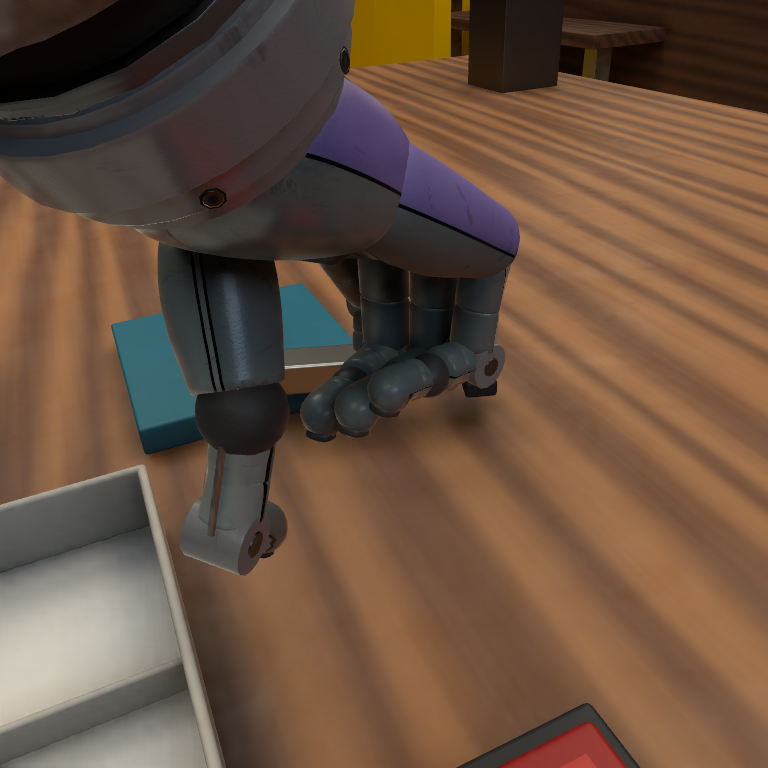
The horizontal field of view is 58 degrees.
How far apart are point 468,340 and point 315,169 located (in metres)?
0.092

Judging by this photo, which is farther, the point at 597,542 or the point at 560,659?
the point at 597,542

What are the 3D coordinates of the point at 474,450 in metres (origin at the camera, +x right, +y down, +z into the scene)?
(0.048, 0.036, 0.367)

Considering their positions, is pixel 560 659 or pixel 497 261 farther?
pixel 560 659

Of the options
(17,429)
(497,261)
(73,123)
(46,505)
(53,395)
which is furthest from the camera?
(53,395)

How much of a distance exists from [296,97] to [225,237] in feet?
0.108

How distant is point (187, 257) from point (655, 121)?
1.006 m

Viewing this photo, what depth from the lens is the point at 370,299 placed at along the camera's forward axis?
21.9 cm

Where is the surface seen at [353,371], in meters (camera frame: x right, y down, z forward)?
(-0.009, -0.004, 0.211)

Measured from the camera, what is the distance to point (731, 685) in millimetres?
247

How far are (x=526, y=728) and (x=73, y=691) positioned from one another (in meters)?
0.162

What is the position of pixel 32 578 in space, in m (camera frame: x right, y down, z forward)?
(-0.151, 0.084, 0.295)

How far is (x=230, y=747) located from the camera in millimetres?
235

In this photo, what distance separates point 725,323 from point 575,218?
22.9cm

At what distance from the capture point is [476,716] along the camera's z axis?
0.790ft

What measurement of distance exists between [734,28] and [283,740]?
2.283 metres

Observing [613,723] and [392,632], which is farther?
[392,632]

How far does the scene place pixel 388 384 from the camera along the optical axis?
177 millimetres

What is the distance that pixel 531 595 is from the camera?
11.18 inches

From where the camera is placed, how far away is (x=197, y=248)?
0.421ft

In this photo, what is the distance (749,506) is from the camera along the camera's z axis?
12.70 inches

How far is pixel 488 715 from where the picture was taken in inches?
9.48

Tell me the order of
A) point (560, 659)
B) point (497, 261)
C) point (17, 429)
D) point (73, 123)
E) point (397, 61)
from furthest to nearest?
point (397, 61)
point (17, 429)
point (560, 659)
point (497, 261)
point (73, 123)
